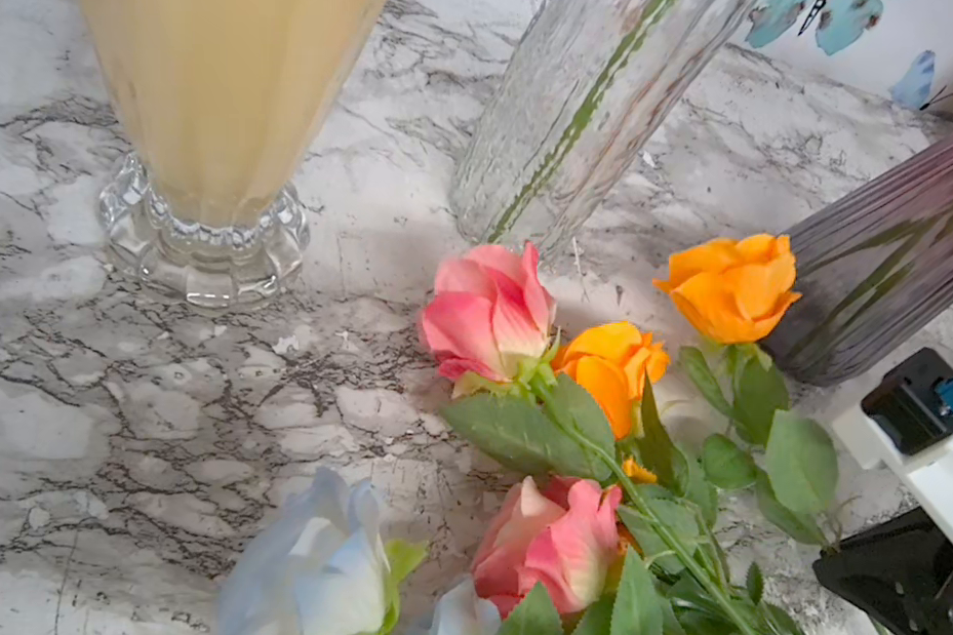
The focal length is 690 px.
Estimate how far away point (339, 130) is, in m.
0.379
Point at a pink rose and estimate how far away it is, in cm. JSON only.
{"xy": [553, 531], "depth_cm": 26.5}
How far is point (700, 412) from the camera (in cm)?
41.5
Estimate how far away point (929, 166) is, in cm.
35.6
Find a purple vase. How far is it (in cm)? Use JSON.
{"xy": [895, 249], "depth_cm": 37.3}
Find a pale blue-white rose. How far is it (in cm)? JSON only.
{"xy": [300, 599], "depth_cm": 19.3}
